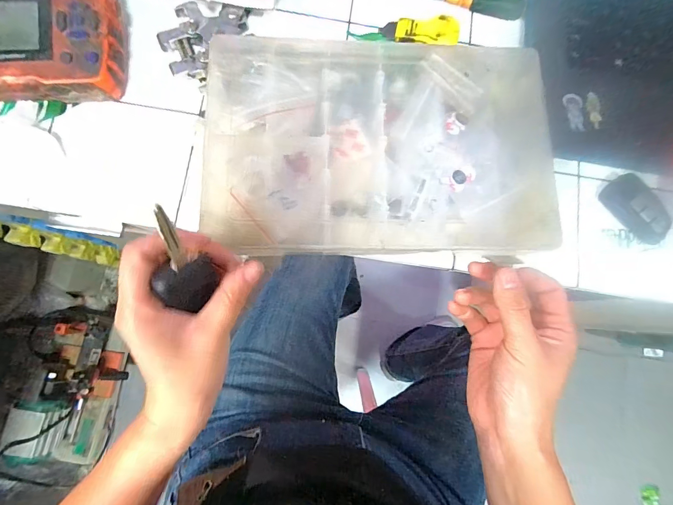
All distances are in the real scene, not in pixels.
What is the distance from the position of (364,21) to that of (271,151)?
177mm

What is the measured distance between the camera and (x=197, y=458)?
1.248 feet

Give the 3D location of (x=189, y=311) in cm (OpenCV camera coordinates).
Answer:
(-8.6, 3.4, 20.3)

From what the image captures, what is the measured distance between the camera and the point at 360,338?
1010 mm

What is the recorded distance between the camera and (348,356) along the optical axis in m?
0.973

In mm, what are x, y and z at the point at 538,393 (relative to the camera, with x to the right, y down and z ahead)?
(126, 88, 218)

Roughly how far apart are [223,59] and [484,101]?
0.211m

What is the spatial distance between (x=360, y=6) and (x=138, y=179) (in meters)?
0.285

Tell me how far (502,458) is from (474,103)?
0.260 metres

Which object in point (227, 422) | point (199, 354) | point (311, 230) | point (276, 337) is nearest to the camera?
point (199, 354)

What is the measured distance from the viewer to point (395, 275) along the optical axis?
98.2cm

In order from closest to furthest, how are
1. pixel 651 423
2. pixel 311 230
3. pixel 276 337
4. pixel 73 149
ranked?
1. pixel 311 230
2. pixel 73 149
3. pixel 276 337
4. pixel 651 423

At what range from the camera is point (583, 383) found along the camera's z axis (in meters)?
1.140

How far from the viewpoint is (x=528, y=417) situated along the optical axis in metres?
0.215

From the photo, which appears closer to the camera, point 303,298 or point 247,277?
point 247,277

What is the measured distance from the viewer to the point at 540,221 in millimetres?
267

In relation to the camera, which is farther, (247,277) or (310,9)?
(310,9)

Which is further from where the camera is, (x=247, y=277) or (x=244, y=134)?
(x=244, y=134)

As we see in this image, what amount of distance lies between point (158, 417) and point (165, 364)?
3.6 cm

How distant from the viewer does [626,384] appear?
1071 millimetres

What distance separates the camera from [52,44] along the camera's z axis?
26.7cm

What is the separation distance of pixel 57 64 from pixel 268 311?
33.6 cm

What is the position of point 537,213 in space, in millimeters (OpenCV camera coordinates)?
(154, -30, 269)
